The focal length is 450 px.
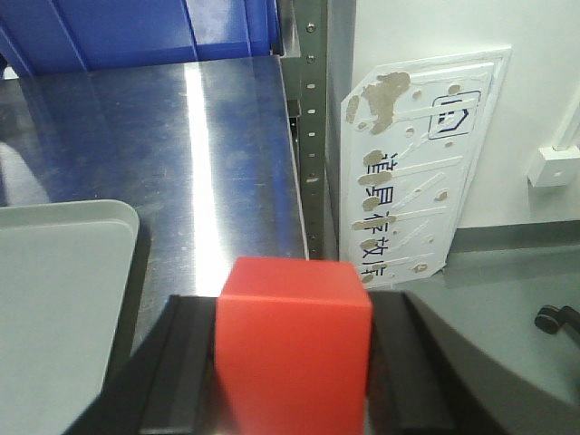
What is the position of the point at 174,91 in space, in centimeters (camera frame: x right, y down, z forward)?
(-13.2, -12.7, 51.3)

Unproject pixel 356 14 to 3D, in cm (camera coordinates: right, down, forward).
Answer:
(10.8, -31.0, 74.4)

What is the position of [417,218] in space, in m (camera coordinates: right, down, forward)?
(0.309, 0.040, 1.101)

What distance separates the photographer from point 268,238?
352 mm

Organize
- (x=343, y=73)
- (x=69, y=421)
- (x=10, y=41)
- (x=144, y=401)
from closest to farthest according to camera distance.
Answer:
(x=144, y=401)
(x=69, y=421)
(x=10, y=41)
(x=343, y=73)

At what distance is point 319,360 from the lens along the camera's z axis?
9.7 centimetres

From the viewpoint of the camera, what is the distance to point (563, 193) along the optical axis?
1.152 m

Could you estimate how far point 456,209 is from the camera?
3.633 feet

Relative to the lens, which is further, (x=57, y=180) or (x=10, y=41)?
(x=10, y=41)

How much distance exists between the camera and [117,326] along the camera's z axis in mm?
287

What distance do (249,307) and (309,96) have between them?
0.674 m

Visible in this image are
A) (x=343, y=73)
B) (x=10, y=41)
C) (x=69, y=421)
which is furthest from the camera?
(x=343, y=73)

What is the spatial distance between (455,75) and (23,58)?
2.292 feet

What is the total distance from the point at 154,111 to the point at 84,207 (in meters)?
0.164

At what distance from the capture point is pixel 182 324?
98 mm

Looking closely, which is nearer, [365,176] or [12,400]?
[12,400]

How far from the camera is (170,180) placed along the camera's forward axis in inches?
16.02

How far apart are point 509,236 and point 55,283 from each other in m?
1.226

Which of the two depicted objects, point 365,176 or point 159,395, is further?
point 365,176

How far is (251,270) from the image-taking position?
0.111 meters

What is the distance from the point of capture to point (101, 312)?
1.017ft

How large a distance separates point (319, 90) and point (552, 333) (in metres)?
0.904
